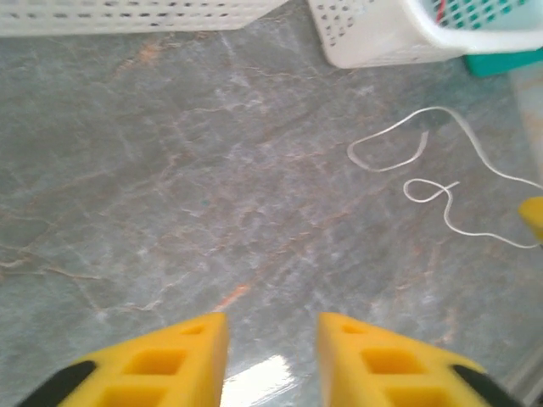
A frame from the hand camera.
**So if I just push forward from here, do I pass within 0.048 m of the white basket at (365, 33)? (yes/no)**
no

**In the direction the fingers point, how far is the white basket at (365, 33) ahead of the jaws (m)? Just the number.**
0.212

